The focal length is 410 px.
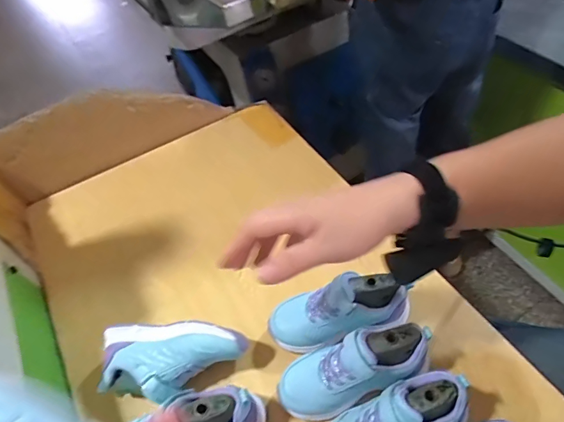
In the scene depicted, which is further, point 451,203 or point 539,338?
point 539,338

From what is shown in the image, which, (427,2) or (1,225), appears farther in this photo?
(427,2)

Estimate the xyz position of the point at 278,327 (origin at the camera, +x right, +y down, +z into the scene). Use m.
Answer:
(-0.003, 0.141, 0.491)

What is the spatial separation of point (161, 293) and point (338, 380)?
30.2 cm

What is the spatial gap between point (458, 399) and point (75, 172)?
727mm

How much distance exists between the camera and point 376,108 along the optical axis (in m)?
0.850

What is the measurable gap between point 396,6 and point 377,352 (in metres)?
0.573

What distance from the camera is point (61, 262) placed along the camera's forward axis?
650mm

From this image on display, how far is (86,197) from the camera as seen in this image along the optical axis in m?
0.764

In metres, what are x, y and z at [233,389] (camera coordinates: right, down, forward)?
(-0.050, 0.185, 0.419)

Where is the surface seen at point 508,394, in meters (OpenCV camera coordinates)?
(0.249, 0.202, 0.412)

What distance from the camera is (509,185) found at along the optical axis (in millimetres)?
321

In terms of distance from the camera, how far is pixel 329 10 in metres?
1.221

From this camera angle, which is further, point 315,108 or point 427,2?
point 315,108

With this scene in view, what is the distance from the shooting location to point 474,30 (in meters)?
0.785

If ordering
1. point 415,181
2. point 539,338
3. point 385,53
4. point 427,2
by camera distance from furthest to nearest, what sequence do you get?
1. point 385,53
2. point 427,2
3. point 539,338
4. point 415,181

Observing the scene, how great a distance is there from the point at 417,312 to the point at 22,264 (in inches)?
21.69

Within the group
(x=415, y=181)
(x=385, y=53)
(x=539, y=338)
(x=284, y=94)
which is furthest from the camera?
(x=284, y=94)

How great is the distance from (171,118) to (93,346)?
420 millimetres

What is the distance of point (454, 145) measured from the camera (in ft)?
3.272

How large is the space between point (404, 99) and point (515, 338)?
0.513m

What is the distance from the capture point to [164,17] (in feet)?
3.055

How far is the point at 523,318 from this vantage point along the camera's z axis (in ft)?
4.031
